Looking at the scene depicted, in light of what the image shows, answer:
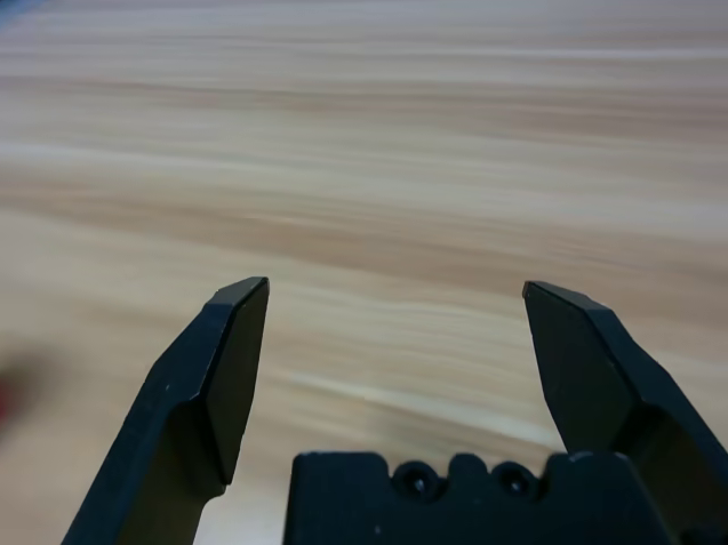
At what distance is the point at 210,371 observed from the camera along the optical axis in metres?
0.085

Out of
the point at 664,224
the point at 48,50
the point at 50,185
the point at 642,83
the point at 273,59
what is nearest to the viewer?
the point at 664,224

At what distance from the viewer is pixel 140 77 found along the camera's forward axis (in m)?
0.580

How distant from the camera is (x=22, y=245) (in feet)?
1.222

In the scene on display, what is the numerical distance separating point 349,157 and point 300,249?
106 mm

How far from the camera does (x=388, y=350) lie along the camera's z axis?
0.239m

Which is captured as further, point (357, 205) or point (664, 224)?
point (357, 205)

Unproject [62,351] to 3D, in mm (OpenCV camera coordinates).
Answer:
(-191, 50, 282)

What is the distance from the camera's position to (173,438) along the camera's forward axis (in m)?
0.076

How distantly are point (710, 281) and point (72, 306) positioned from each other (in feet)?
1.285

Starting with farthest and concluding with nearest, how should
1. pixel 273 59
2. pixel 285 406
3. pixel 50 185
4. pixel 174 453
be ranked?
pixel 273 59
pixel 50 185
pixel 285 406
pixel 174 453

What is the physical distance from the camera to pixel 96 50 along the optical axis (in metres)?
0.691

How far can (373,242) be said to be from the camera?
11.77 inches

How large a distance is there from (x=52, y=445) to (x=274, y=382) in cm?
12.4

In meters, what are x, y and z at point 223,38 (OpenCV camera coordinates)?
(-0.198, -0.331, 0.631)

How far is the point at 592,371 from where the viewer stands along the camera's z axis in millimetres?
93

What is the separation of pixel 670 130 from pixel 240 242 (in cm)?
32.1

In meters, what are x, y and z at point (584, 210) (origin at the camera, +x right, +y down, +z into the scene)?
(0.139, -0.039, 0.285)

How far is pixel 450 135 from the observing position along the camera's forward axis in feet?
1.204

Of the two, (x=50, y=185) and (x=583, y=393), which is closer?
(x=583, y=393)

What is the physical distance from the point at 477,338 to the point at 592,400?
142 millimetres

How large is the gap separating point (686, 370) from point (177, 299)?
286mm

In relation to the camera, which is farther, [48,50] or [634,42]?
[48,50]
